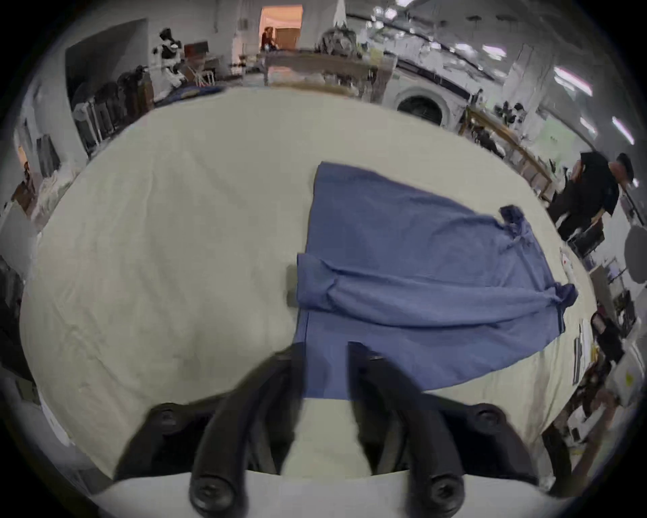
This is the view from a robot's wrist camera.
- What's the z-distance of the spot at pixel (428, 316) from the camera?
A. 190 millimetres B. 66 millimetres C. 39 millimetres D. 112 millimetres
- A
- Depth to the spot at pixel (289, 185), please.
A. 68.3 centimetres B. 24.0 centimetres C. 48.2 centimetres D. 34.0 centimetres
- B
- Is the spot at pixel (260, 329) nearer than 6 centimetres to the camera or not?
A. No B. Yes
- A
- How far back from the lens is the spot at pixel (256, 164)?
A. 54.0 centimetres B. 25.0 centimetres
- B
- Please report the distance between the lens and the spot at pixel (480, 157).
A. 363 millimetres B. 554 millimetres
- B
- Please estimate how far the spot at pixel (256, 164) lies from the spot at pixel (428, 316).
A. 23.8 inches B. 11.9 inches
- B
